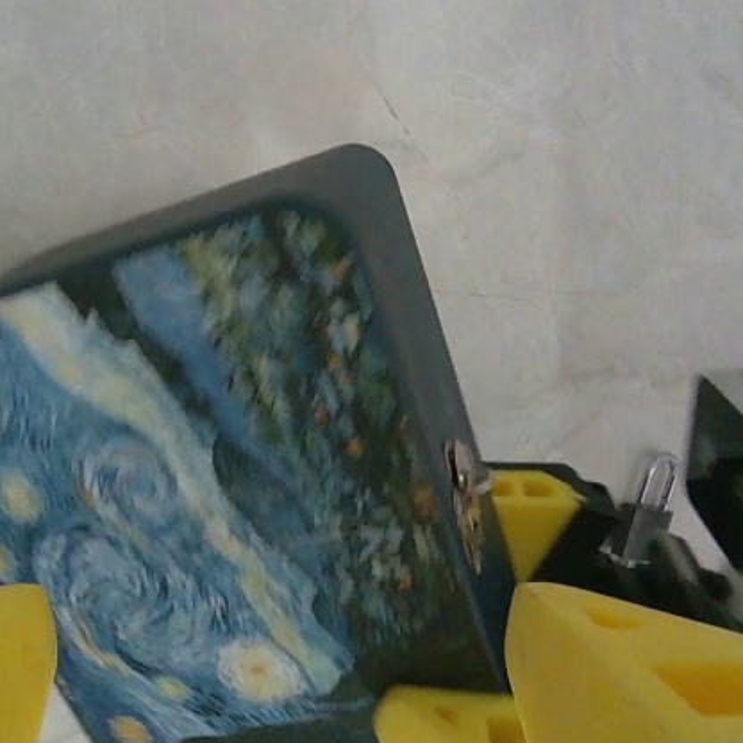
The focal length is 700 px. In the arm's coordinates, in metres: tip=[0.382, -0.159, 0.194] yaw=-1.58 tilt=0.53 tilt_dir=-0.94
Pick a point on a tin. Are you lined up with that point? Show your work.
Tin: at (215, 461)
Spot straight below the gripper: (142, 470)
Error right in the picture: about 0.014 m
Error up in the picture: about 0.003 m
Picture right, in the arm's axes = (cos(yaw), sin(yaw)) = (cos(-1.58), sin(-1.58)) = (-0.009, -1.000)
Picture up, in the arm's axes = (-sin(yaw), cos(yaw)) = (1.000, -0.009)
Move = error right * picture right + error up * picture up = 0.014 * (-0.009, -1.000) + 0.003 * (1.000, -0.009) = (0.003, -0.014) m
New position = tip + move = (0.382, -0.159) + (0.003, -0.014) = (0.385, -0.173) m
Distance to move = sqrt(0.003^2 + (-0.014)^2) = 0.014 m
Lined up (within 0.02 m)? 0.014 < 0.02, so yes
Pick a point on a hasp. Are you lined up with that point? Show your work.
Hasp: at (467, 470)
Spot straight below the gripper: (142, 470)
Error right in the picture: about 0.080 m
Error up in the picture: about -0.006 m
Picture right, in the arm's axes = (cos(yaw), sin(yaw)) = (cos(-1.58), sin(-1.58)) = (-0.009, -1.000)
Picture up, in the arm's axes = (-sin(yaw), cos(yaw)) = (1.000, -0.009)
Move = error right * picture right + error up * picture up = 0.080 * (-0.009, -1.000) + (-0.006) * (1.000, -0.009) = (-0.007, -0.080) m
New position = tip + move = (0.382, -0.159) + (-0.007, -0.080) = (0.375, -0.239) m
Distance to move = sqrt((-0.007)^2 + (-0.080)^2) = 0.080 m
Lined up (within 0.02 m)? 0.080 >= 0.02, so no
